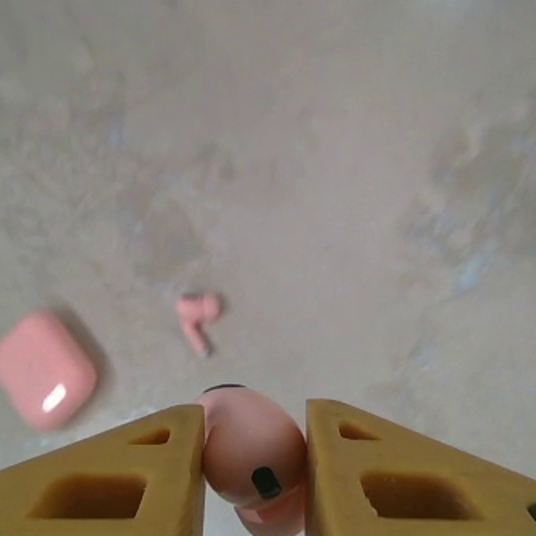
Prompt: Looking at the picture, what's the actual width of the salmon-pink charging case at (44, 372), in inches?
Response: 1.7 inches

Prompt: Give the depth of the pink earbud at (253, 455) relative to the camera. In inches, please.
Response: 3.3 inches

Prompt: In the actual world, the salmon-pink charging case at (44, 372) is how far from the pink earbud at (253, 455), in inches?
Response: 10.6 inches

